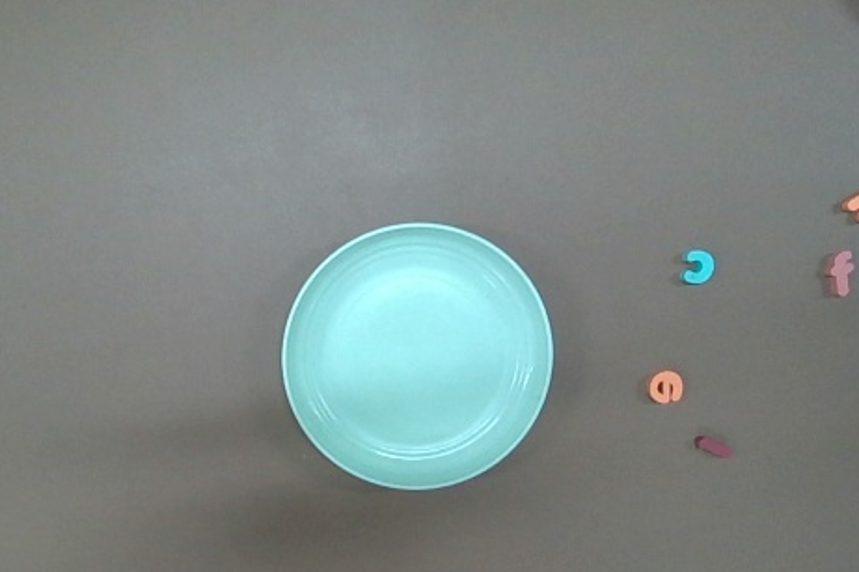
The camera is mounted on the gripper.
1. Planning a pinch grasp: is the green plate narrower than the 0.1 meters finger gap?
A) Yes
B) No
B
